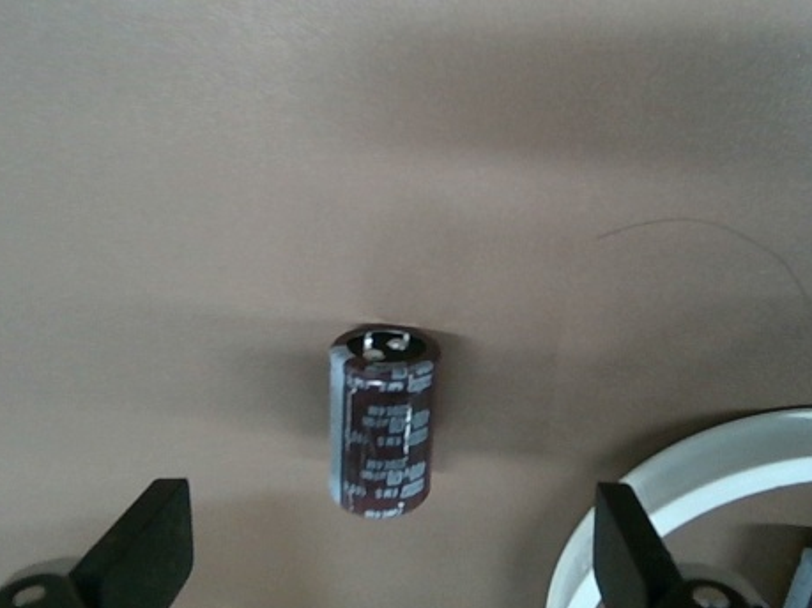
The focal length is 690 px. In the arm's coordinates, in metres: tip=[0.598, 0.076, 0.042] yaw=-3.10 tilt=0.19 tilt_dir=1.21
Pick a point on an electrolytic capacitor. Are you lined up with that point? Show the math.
Electrolytic capacitor: pixel (381, 421)
Where the gripper would land: (402, 471)
Error right in the image ≈ -0.005 m
Error up in the image ≈ 0.016 m
Image right, in the arm's axes = (cos(yaw), sin(yaw)) = (cos(-3.10), sin(-3.10)) = (-0.999, -0.042)
Image up, in the arm's axes = (-sin(yaw), cos(yaw)) = (0.042, -0.999)
Move = error right * image right + error up * image up = -0.005 * (-0.999, -0.042) + 0.016 * (0.042, -0.999) = (0.006, -0.016) m
Target = tip + move = (0.598, 0.076) + (0.006, -0.016) = (0.604, 0.060) m
Distance to move = sqrt(0.006^2 + (-0.016)^2) = 0.017 m
Lined up (within 0.02 m)? 0.017 < 0.02, so yes
